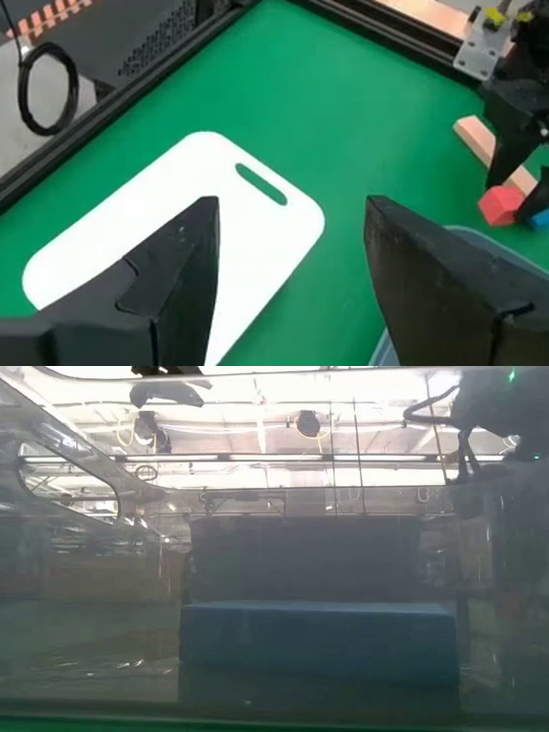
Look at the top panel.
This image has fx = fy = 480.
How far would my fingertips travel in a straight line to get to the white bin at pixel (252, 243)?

Approximately 34 cm.

